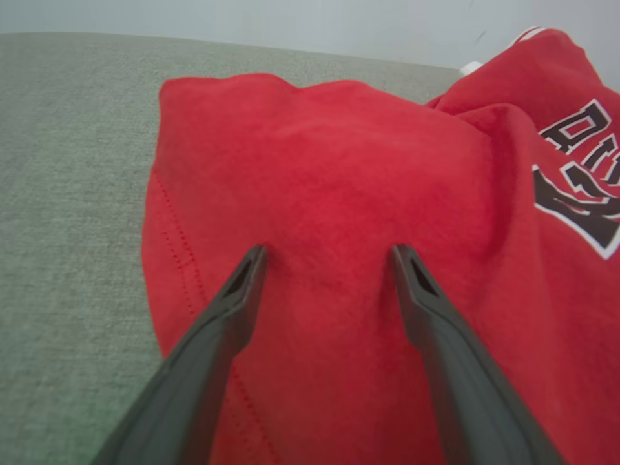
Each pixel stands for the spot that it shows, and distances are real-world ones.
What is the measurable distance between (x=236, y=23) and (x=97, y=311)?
1.404 ft

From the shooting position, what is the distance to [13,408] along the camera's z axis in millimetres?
83

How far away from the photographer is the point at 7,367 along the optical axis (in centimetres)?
8.9

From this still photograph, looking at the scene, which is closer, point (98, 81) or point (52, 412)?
point (52, 412)

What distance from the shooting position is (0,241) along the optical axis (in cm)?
11.4

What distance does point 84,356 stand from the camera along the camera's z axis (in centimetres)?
9.4

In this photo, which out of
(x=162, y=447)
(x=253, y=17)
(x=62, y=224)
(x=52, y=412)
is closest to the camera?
(x=162, y=447)

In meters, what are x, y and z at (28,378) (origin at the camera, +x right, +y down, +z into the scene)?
(-0.081, 0.042, 0.088)

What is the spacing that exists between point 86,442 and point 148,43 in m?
0.29

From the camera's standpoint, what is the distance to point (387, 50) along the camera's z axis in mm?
442

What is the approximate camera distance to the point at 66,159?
14.6 cm

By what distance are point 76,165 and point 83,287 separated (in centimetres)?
6.7

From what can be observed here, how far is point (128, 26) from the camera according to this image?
1.334 feet

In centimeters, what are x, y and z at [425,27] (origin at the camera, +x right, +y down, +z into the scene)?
(15.7, -27.9, 42.4)

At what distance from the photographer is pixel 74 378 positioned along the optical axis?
0.09 metres

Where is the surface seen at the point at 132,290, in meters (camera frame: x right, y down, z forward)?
(-0.060, 0.020, 0.108)

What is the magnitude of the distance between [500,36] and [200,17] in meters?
0.41

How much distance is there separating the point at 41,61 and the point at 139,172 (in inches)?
6.51

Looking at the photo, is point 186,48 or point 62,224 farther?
point 186,48

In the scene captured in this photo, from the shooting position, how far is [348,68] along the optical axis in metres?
0.26

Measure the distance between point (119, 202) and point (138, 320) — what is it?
5.5cm

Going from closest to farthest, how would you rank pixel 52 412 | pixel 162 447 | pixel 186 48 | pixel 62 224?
pixel 162 447 → pixel 52 412 → pixel 62 224 → pixel 186 48

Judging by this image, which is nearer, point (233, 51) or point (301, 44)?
point (233, 51)
